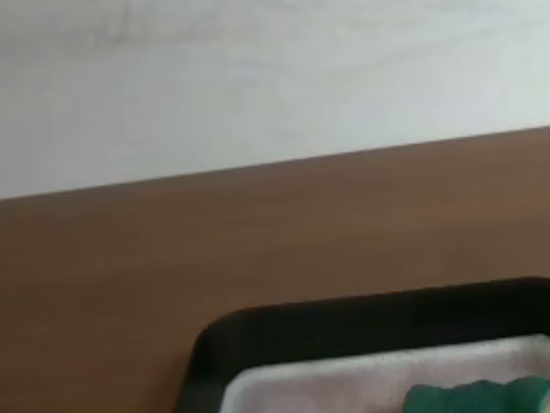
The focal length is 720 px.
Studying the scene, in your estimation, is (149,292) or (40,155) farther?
(40,155)

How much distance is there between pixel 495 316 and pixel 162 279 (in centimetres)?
23.3

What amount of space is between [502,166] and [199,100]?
0.253m

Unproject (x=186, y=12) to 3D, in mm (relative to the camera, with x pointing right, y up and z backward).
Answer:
(-64, 150, -584)

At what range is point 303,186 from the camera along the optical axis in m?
0.585

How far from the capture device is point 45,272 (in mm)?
536

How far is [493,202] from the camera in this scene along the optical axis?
1.652 feet

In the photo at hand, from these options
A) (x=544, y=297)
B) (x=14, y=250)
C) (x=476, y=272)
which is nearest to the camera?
(x=544, y=297)

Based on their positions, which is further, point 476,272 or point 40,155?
point 40,155

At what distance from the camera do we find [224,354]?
1.254 feet

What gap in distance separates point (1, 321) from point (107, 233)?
4.36 inches

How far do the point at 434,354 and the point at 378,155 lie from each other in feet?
0.920

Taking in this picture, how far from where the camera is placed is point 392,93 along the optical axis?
1.979 feet

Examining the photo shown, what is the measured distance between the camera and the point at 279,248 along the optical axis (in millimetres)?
504

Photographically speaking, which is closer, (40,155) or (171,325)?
(171,325)

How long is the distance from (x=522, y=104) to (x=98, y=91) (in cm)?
35.1

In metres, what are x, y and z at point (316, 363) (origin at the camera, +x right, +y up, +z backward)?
(0.023, -0.081, -0.373)

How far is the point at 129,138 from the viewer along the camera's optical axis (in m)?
0.636

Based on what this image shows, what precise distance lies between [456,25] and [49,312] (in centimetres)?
36.8

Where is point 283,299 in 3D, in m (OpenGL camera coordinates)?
(0.007, -0.057, -0.446)

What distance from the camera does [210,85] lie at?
0.610 meters

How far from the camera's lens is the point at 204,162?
2.105 feet

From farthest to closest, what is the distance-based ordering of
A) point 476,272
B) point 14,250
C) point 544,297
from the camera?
1. point 14,250
2. point 476,272
3. point 544,297
